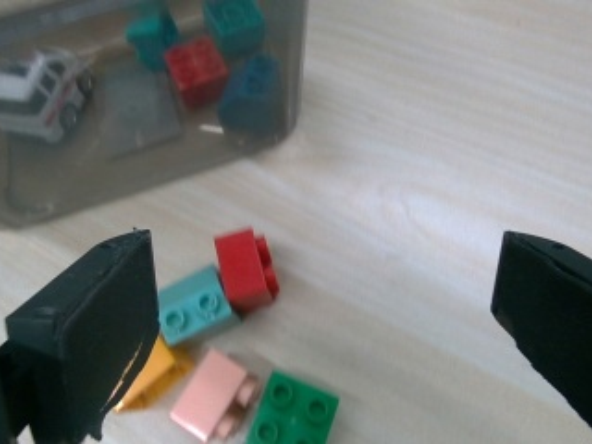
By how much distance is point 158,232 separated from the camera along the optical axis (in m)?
0.229

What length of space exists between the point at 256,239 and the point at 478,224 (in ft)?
0.398

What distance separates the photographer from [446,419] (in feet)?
0.604

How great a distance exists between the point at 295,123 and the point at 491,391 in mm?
174

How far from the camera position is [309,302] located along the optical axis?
20.8cm

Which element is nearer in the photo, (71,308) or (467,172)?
(71,308)

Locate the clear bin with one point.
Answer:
(86,176)

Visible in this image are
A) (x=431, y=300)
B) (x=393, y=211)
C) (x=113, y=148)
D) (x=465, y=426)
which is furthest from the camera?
(x=113, y=148)

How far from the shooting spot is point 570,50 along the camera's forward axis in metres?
0.264

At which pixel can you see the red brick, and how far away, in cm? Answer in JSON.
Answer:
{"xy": [245, 269], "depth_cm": 18.4}

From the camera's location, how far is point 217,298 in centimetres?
17.9

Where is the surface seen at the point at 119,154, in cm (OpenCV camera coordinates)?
(-10.9, -4.2, 24.6)

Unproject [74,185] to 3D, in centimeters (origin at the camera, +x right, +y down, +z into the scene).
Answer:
(-13.2, -2.2, 23.8)

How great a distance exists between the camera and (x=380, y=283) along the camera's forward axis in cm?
21.0

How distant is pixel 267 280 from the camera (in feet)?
0.618

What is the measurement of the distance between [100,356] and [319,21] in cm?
27.8

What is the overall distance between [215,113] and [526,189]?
175mm

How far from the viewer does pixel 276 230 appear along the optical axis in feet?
0.738

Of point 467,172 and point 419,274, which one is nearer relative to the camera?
point 419,274
